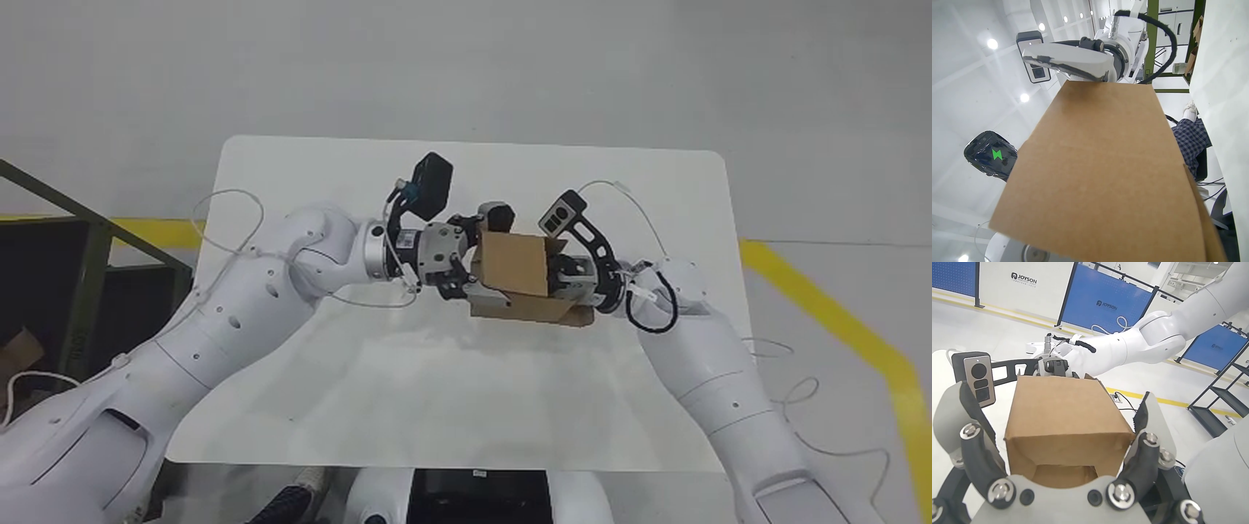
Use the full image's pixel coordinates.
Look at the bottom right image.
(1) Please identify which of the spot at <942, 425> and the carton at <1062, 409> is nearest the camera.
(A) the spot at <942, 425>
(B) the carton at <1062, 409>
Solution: (A)
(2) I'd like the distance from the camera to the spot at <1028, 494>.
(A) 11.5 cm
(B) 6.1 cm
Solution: (B)
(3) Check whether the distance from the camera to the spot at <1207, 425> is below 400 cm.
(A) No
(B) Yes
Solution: (B)
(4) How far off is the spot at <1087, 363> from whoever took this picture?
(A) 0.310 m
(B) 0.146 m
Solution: (A)
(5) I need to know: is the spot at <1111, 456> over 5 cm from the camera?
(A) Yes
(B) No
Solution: (A)
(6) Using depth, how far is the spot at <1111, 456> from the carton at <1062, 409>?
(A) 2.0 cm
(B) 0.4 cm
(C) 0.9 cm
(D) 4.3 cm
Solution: (D)
